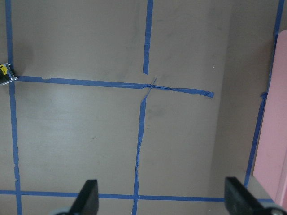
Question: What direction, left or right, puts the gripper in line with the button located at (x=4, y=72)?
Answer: left

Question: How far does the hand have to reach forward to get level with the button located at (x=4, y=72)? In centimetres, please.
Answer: 19.2 centimetres

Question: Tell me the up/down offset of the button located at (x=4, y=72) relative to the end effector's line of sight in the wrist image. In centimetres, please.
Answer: up: 9.7 centimetres

